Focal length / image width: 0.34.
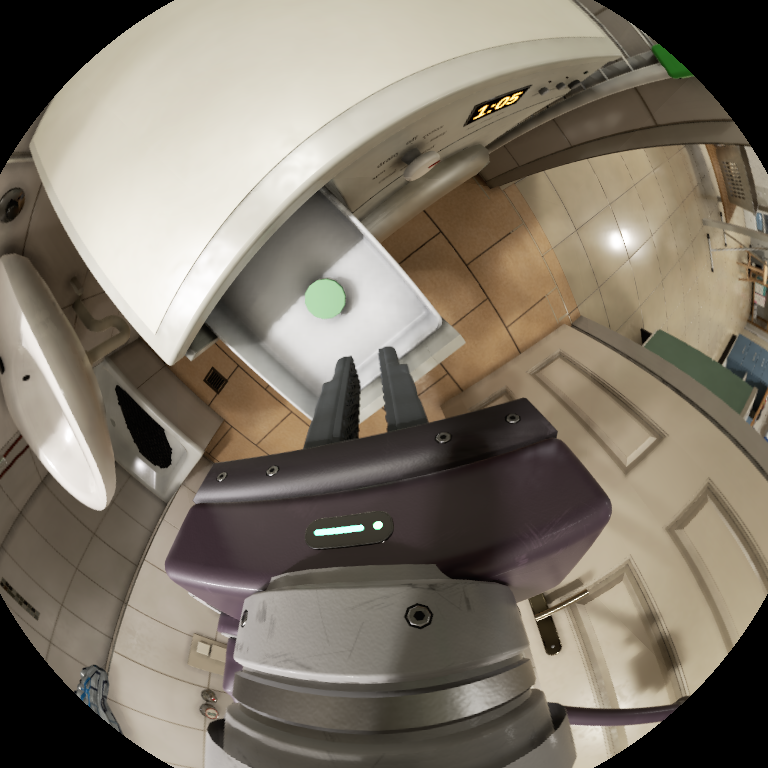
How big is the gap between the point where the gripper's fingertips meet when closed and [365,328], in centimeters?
11.3

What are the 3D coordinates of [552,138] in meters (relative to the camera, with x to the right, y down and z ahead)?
(0.401, -0.585, 0.336)

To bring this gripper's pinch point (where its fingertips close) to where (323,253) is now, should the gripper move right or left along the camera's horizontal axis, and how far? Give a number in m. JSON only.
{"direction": "left", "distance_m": 0.052}

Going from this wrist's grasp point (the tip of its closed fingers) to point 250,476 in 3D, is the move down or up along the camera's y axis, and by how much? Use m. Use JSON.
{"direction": "down", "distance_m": 0.040}

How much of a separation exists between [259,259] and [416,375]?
0.673 ft

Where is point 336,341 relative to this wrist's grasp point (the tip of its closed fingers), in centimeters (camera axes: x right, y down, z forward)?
(-4.3, -3.6, 10.6)

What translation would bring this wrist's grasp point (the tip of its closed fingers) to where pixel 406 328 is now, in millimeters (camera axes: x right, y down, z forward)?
(36, -50, 104)

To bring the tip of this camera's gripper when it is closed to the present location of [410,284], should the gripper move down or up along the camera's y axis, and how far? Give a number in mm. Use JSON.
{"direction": "up", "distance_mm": 77}

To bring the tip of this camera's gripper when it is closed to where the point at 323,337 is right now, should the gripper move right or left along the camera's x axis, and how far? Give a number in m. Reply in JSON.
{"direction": "left", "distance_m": 0.057}

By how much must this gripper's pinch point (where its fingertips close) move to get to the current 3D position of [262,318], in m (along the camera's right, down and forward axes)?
(-0.127, -0.062, 0.086)

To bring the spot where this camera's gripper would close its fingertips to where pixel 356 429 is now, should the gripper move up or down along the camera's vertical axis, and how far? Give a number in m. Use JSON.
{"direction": "down", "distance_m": 0.035}

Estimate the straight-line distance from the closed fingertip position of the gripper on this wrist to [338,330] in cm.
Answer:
11.8

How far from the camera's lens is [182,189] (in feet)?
0.362

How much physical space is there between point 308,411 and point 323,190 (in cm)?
22.5

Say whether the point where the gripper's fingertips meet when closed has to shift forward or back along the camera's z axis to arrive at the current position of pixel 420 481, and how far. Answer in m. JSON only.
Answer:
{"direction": "back", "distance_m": 0.129}

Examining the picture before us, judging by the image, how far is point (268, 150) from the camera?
10.9 cm

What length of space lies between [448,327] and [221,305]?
0.826 ft

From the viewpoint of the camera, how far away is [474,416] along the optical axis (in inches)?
2.87

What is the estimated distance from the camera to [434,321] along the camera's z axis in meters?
0.253

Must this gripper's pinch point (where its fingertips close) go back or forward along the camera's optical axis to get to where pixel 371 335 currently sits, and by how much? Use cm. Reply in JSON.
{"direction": "forward", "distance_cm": 10.6}
